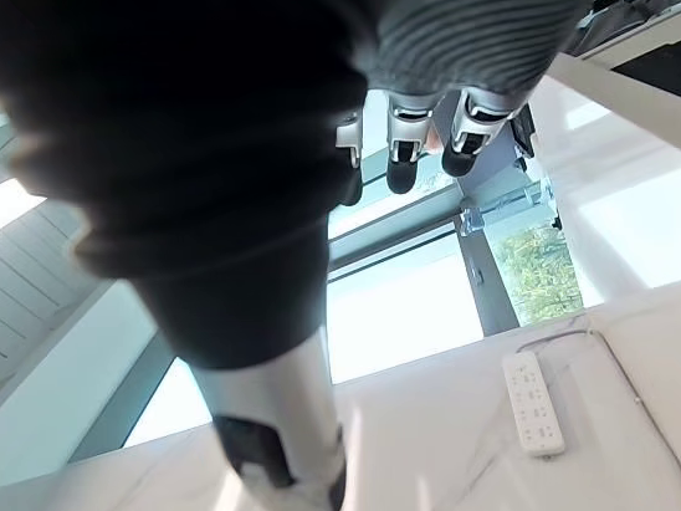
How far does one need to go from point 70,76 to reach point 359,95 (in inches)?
1.64

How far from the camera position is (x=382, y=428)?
0.809 m

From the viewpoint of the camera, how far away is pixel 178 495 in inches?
34.56

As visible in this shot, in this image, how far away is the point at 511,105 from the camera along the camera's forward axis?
0.351 ft

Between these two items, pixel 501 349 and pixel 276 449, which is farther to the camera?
pixel 501 349

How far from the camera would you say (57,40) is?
4.5 cm

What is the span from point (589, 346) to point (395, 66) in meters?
0.805

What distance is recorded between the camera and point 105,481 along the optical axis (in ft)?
3.401

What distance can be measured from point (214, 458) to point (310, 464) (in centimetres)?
99.3

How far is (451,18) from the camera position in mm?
76

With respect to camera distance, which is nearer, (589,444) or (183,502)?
(589,444)

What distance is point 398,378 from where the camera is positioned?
0.884 m

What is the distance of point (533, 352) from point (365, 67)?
830mm

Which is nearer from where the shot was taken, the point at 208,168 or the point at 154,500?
the point at 208,168

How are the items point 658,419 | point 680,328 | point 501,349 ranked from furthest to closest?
1. point 501,349
2. point 658,419
3. point 680,328

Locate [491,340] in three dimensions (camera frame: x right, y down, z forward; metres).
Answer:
(0.339, 0.189, 0.834)

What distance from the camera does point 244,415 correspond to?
0.204 feet

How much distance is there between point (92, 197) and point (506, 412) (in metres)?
0.794

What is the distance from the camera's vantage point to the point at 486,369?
0.783m

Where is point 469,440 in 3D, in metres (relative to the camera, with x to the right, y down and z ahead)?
(0.242, 0.347, 0.697)

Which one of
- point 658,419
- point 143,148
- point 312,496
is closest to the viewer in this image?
point 143,148

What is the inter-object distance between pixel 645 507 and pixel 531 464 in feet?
0.508

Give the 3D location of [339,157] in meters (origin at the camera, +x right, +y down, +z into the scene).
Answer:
(0.000, -0.016, 0.060)
